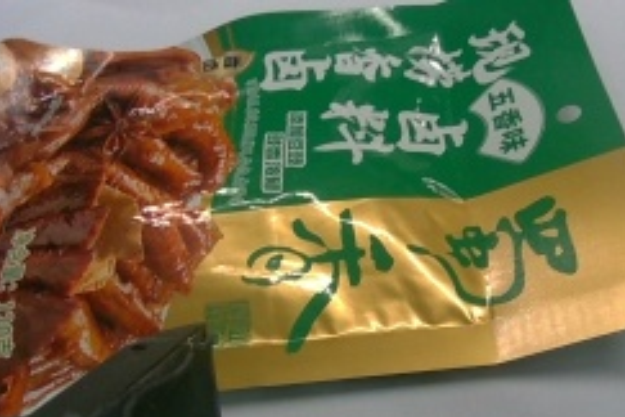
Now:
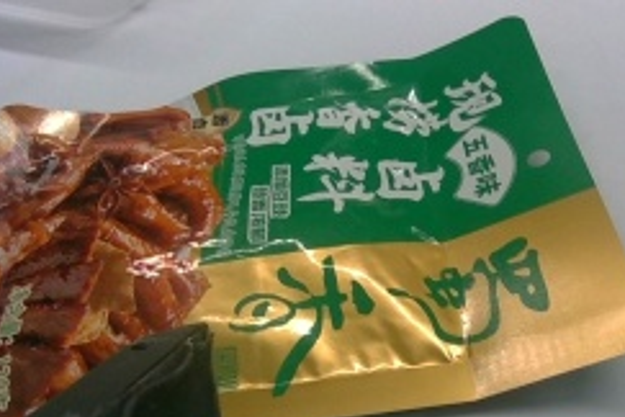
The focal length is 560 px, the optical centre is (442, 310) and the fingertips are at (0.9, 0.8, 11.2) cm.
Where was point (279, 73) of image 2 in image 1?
[293, 15]
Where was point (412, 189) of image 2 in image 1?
[434, 143]
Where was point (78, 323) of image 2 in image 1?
[84, 270]
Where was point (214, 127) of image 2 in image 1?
[226, 70]
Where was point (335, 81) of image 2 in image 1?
[354, 25]
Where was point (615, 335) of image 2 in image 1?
out of view
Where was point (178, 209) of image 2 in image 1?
[188, 155]
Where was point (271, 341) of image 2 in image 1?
[285, 295]
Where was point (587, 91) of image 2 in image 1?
[619, 45]
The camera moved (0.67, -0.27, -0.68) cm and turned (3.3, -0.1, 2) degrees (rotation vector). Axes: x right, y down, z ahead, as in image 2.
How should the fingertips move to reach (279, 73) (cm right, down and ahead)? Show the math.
Same point in image 1: (293, 15)
Lens distortion: small
Corrected for the turn = (293, 15) rotated by (-3.3, 0.1, -2) degrees = (289, 60)
Disparity in y = 60 − 73 = -13 px
Pixels from centre = 60 − 310 = -250 px
Depth = (focal length × move down − pixels from centre × move ahead) ÷ disparity = (560 × (-0.27) − (-250) × (-0.68)) ÷ (-13) = (-151.2 − 170) ÷ (-13) = -321.2 ÷ (-13) = 24.7 cm
Right of the camera = (x − centre x) × depth ÷ focal length = (279 − 442) × 24.7 ÷ 560 = -7.2 cm
Down from the camera = (y − centre y) × depth ÷ focal length = (73 − 310) × 24.7 ÷ 560 = -10.5 cm
From the fingertips = (right, down, depth) − fingertips = (-7.2, -10.5, 24.7) − (0.9, 0.8, 11.2) = (-8.1, -11.3, 13.5) cm
Is that point where the fingertips would close? no
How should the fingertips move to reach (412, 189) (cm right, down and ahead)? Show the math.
Same point in image 1: (434, 143)
Lens distortion: small
Corrected for the turn = (434, 143) rotated by (-3.3, 0.1, -2) degrees = (430, 178)
Disparity in x = 430 − 412 = 18 px
Pixels from centre = 430 − 442 = -12 px
Depth = (focal length × move right − pixels from centre × move ahead) ÷ disparity = (560 × 0.67 − (-12) × (-0.68)) ÷ 18 = (375.2 − 8.16) ÷ 18 = 367.04 ÷ 18 = 20.4 cm
Right of the camera = (x − centre x) × depth ÷ focal length = (412 − 442) × 20.4 ÷ 560 = -1.1 cm
Down from the camera = (y − centre y) × depth ÷ focal length = (189 − 310) × 20.4 ÷ 560 = -4.4 cm
From the fingertips = (right, down, depth) − fingertips = (-1.1, -4.4, 20.4) − (0.9, 0.8, 11.2) = (-2.0, -5.2, 9.2) cm
Is that point where the fingertips would close? no
